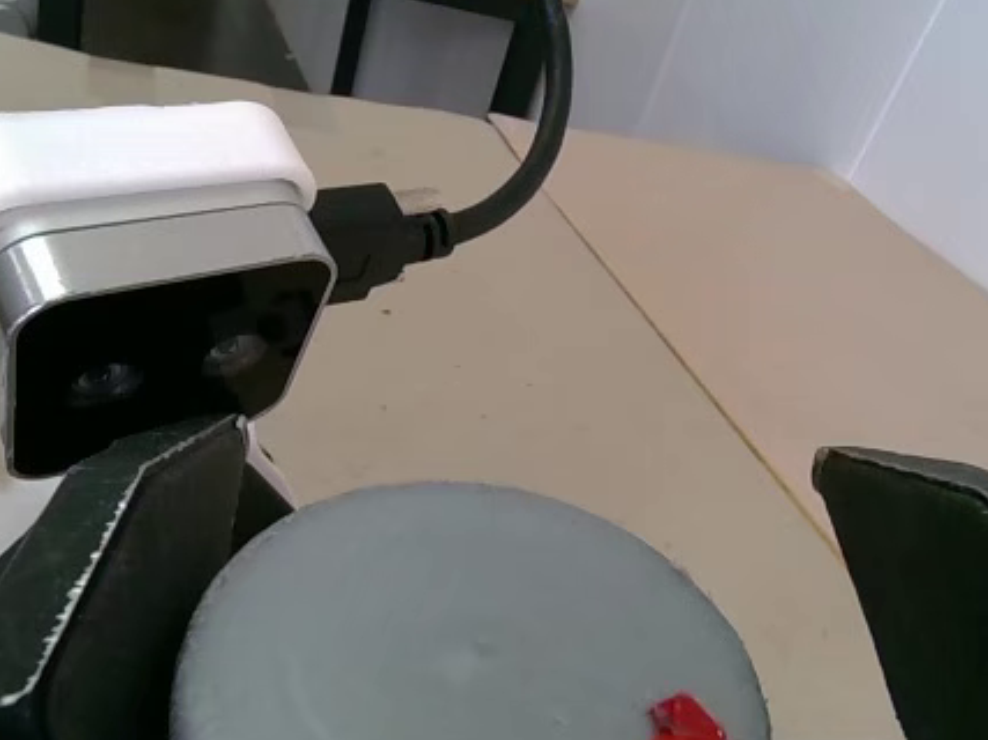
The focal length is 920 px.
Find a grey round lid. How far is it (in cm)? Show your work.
Location: (429, 660)
Edges: (182, 661), (766, 728)
Size in pixels = √((766 - 182)² + (728 - 661)²) = 588 px
Physical size ≈ 4.3 cm
Depth = focal length × physical size / size in pixels = 920 × 4.3 / 588 = 6.7 cm
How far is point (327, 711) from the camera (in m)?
0.06
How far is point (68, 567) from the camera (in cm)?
6.5
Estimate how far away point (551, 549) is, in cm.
7.7
